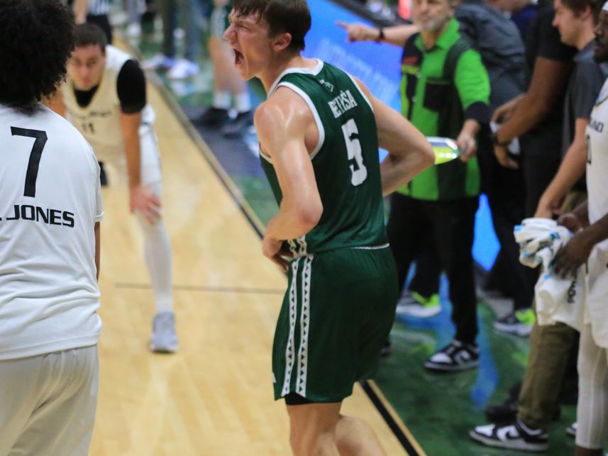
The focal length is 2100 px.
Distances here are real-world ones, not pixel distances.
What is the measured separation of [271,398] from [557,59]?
2.01 m

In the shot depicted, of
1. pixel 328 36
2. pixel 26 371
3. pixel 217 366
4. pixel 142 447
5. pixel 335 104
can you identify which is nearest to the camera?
pixel 26 371

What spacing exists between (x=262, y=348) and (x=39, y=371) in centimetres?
604

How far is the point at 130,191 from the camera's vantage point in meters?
10.0

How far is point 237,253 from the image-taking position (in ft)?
44.2

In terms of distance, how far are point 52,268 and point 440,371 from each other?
5.84m

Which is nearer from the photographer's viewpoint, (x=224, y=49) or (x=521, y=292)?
(x=521, y=292)

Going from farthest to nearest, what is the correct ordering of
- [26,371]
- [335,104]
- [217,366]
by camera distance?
[217,366], [335,104], [26,371]

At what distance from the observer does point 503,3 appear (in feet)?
50.3

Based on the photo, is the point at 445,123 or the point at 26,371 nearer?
the point at 26,371

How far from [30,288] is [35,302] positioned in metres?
0.03

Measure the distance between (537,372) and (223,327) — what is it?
2913mm

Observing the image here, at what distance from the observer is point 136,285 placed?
12.2 m

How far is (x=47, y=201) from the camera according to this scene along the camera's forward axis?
15.7ft

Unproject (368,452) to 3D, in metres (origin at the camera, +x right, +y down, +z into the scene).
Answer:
(0.19, 0.65, 6.14)

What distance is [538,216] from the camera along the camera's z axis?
346 inches

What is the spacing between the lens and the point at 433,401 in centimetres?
981

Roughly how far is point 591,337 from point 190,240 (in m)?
6.30

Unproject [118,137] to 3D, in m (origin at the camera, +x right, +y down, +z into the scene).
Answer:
(-0.93, -0.45, 10.53)

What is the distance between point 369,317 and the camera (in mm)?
6103

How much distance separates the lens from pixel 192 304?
1178 centimetres

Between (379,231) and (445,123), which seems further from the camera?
(445,123)

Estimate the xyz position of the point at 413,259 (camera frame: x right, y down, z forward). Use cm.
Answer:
(58, 17, 1104)
